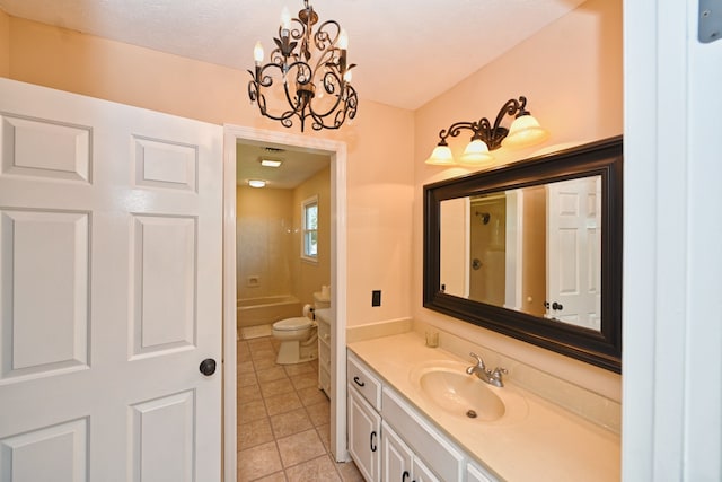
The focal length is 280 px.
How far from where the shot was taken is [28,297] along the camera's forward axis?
0.98 metres

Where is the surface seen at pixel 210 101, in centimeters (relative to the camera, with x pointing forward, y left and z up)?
(153, 82, 76)

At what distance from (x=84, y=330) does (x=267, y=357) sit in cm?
263

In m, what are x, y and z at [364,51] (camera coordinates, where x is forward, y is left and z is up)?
(1.45, -0.02, 0.98)

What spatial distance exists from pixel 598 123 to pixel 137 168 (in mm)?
1854

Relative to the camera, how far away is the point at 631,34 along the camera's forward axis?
0.42 m

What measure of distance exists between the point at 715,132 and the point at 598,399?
1.16 m

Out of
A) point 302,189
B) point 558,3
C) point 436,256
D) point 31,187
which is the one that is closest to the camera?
point 31,187

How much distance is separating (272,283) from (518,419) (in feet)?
15.2

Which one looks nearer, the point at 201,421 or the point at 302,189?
the point at 201,421

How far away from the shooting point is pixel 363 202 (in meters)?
1.93

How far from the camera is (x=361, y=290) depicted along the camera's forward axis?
1.92m

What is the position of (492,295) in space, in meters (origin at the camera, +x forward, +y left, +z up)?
(1.51, -0.70, -0.29)

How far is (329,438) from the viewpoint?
6.76 feet

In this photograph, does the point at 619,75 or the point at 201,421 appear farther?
the point at 201,421

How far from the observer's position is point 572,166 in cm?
115

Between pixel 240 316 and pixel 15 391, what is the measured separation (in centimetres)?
375

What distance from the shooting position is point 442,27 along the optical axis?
1.29m

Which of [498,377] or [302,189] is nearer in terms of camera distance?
[498,377]

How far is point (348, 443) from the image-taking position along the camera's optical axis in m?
1.84

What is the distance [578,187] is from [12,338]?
7.08ft

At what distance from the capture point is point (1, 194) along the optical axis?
947mm

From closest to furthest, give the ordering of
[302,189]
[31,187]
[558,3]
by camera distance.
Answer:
[31,187]
[558,3]
[302,189]
